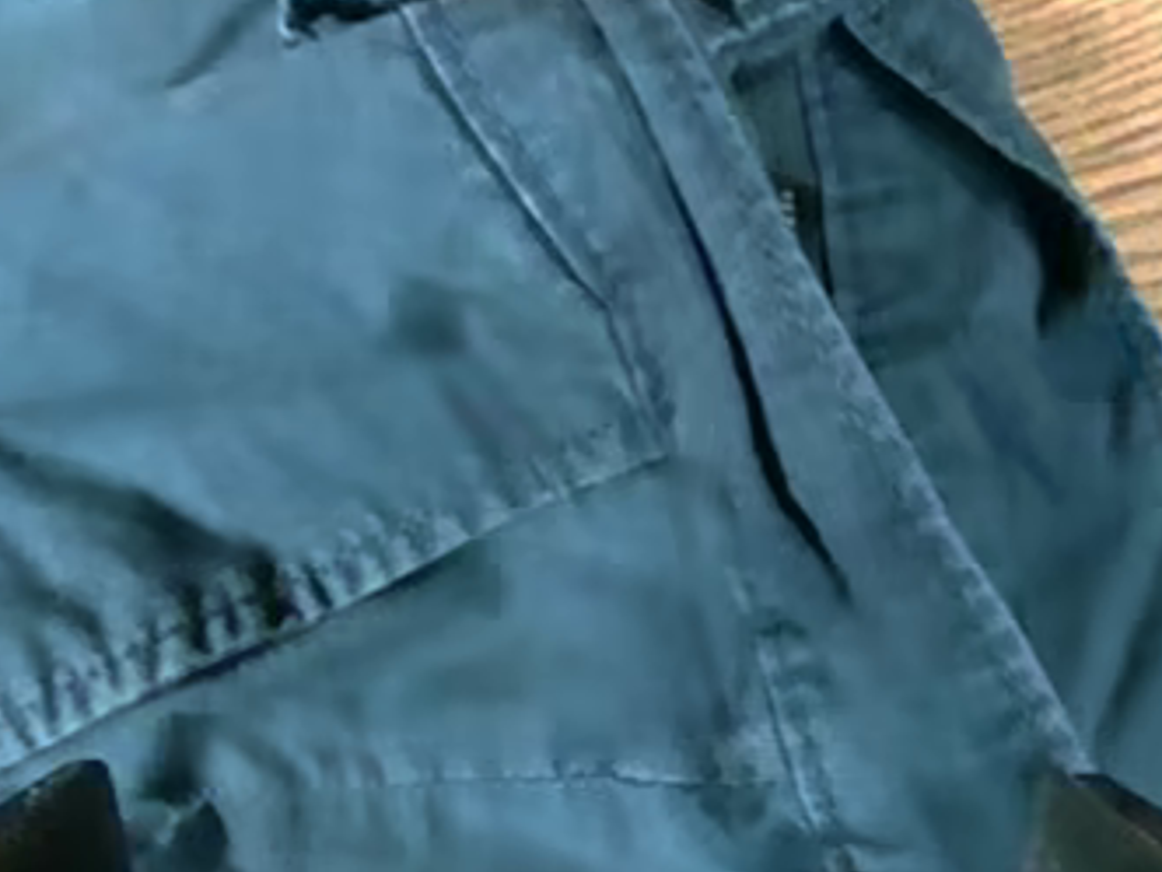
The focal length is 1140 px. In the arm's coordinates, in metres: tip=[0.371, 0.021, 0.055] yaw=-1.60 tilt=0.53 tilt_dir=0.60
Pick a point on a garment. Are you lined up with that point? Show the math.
Garment: at (358, 362)
Going straight down, the gripper lands at: (758, 654)
Error right in the picture: about -0.037 m
Error up in the picture: about 0.039 m
Picture right, in the arm's axes = (cos(yaw), sin(yaw)) = (cos(-1.60), sin(-1.60)) = (-0.029, -1.000)
Picture up, in the arm's axes = (-sin(yaw), cos(yaw)) = (1.000, -0.029)
Move = error right * picture right + error up * picture up = -0.037 * (-0.029, -1.000) + 0.039 * (1.000, -0.029) = (0.040, 0.036) m
Target = tip + move = (0.371, 0.021) + (0.040, 0.036) = (0.411, 0.057) m
Distance to move = sqrt(0.040^2 + 0.036^2) = 0.054 m
Lined up (within 0.02 m)? 0.054 >= 0.02, so no
